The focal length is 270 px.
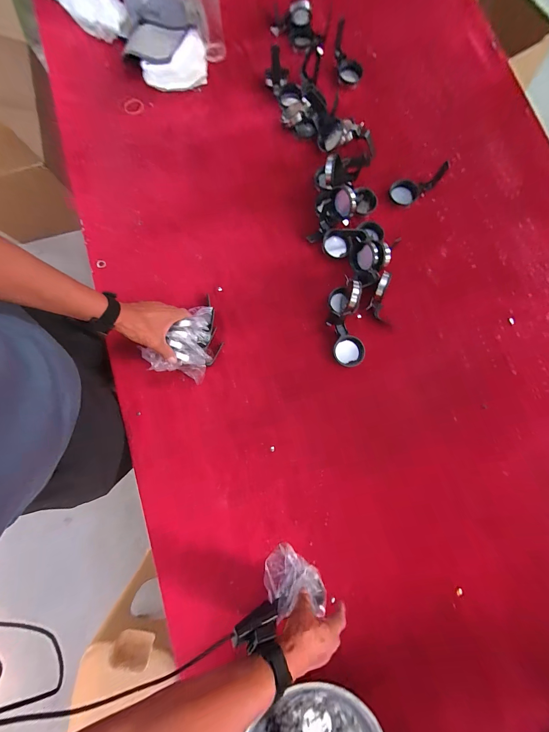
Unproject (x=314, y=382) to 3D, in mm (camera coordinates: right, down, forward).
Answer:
(95, 38, 630)

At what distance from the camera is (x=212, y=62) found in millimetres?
755

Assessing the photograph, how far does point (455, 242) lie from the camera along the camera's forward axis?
2.267 ft

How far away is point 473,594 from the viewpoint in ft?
1.834

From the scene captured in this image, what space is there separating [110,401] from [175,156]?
0.673 meters

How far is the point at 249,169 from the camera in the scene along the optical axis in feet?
2.278

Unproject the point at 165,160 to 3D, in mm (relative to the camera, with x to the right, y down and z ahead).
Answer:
(-298, -563, 733)

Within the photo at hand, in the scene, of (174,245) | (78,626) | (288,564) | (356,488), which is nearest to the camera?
(288,564)

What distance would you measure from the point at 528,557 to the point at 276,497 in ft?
1.781

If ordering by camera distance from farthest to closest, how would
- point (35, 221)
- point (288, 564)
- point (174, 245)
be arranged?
point (35, 221) > point (174, 245) > point (288, 564)

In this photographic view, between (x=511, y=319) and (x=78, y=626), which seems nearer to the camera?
(x=511, y=319)

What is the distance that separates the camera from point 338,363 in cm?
64.3

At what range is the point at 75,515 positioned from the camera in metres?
1.390

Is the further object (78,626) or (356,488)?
(78,626)

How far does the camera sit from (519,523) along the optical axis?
572 millimetres

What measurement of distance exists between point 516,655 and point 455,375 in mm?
558

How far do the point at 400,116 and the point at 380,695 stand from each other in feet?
4.744

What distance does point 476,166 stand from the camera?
29.00 inches

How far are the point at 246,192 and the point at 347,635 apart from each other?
1.056 m

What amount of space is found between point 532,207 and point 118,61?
1.227m

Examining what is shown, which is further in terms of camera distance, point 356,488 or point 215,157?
point 215,157

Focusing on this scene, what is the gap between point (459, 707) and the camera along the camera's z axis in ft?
1.746

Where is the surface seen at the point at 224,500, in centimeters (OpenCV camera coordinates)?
(-11.1, 29.7, 59.0)
